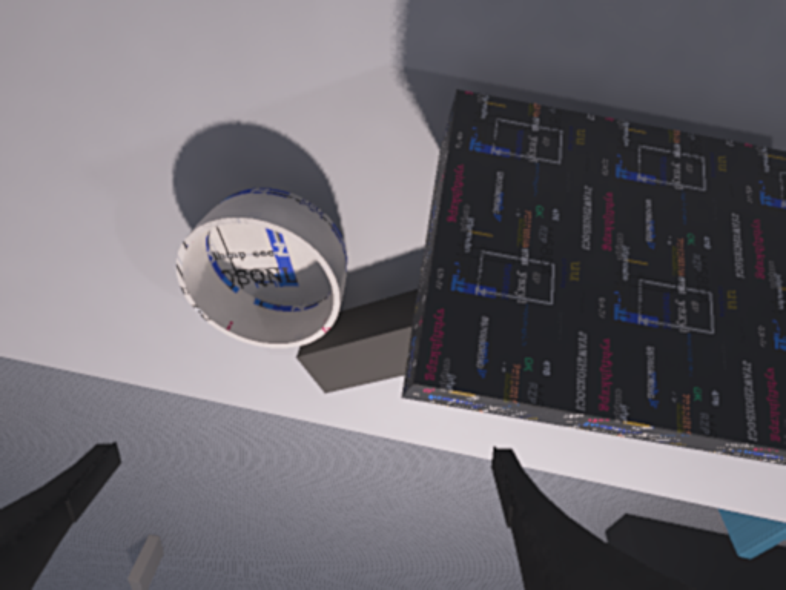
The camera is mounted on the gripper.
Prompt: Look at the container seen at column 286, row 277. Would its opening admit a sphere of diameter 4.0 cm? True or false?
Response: true

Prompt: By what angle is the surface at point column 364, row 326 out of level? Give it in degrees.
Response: approx. 90°

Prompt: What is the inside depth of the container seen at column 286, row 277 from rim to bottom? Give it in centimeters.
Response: approx. 3.3 cm

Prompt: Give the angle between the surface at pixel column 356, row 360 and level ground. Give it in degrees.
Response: approx. 0°

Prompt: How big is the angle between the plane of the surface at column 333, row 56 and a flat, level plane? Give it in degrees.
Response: approx. 0°

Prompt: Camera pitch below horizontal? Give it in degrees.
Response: approx. 50°

